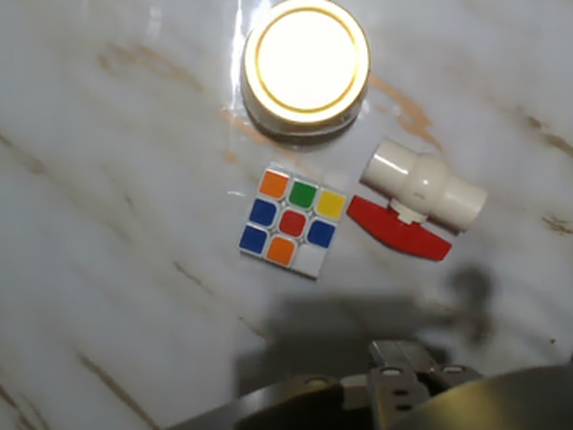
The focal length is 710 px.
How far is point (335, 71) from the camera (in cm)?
39.9
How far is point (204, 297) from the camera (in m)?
0.493
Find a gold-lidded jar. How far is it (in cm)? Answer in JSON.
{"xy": [305, 65], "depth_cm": 39.9}
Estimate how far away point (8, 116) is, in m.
0.490
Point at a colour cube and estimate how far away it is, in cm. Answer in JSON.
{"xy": [299, 207], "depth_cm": 43.6}
